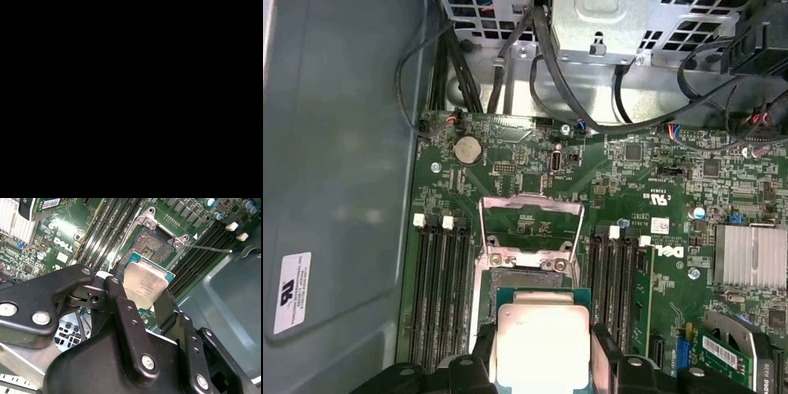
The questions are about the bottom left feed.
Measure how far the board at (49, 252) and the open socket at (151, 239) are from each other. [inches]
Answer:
~5.5 in
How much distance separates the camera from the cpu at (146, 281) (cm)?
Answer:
~14.5 cm
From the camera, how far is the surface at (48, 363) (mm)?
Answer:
~58 mm
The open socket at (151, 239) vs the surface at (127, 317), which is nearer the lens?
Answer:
The surface at (127, 317)
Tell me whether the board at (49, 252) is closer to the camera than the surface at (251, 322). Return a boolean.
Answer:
False
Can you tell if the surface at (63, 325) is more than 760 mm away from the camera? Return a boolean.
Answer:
False
